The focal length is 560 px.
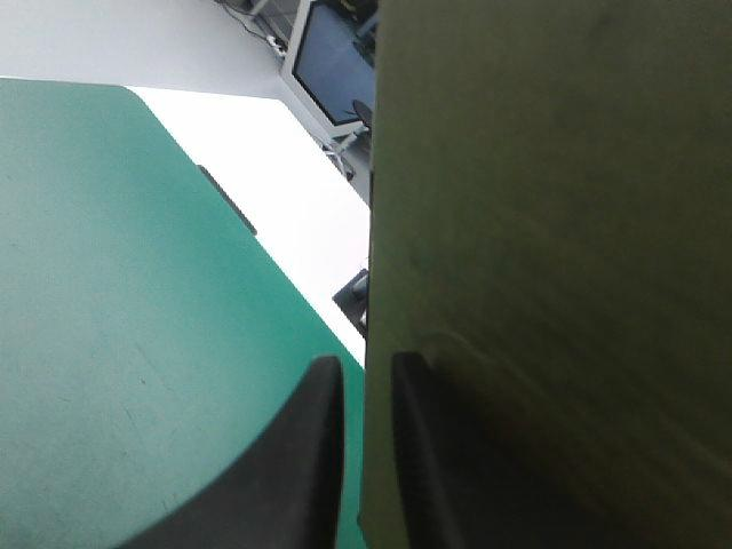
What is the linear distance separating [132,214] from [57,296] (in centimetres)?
17.7

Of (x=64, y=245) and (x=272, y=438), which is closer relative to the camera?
(x=272, y=438)

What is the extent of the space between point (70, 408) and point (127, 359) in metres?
0.077

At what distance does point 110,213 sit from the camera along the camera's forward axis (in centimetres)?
64.3

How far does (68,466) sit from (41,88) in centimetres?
47.9

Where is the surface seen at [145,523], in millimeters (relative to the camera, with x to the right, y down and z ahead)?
(-167, 214, 442)

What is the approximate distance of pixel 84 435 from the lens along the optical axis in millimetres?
447

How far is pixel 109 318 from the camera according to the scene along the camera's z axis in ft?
1.777

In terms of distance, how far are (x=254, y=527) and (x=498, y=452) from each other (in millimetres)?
35

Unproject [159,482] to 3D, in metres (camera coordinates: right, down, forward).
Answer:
(-0.166, 0.194, 0.470)

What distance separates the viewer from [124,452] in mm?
462

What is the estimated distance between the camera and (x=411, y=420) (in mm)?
91

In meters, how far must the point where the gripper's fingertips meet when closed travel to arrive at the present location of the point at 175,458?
0.438

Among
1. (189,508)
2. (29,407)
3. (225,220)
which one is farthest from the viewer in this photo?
(225,220)

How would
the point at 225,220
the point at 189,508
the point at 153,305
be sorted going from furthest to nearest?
the point at 225,220 → the point at 153,305 → the point at 189,508

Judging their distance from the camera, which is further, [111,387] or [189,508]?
[111,387]

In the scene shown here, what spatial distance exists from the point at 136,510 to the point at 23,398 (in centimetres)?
12.1

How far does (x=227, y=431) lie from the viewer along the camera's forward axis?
0.560 m

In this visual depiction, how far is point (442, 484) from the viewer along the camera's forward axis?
0.231 ft

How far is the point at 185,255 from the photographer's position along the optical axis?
694mm

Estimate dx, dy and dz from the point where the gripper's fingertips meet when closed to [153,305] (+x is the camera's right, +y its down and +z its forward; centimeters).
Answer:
(-22.0, 3.1, 47.7)

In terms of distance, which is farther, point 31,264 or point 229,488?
point 31,264

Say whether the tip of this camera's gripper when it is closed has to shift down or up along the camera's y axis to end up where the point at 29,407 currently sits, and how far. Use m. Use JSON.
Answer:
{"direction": "down", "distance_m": 0.090}

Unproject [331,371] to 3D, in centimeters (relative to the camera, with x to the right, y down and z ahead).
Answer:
(-0.6, 2.4, 10.7)

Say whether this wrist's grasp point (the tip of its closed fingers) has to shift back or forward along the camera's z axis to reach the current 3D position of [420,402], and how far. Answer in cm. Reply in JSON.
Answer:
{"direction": "back", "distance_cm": 2.7}

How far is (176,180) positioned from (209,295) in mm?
202

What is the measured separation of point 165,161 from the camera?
79.9 centimetres
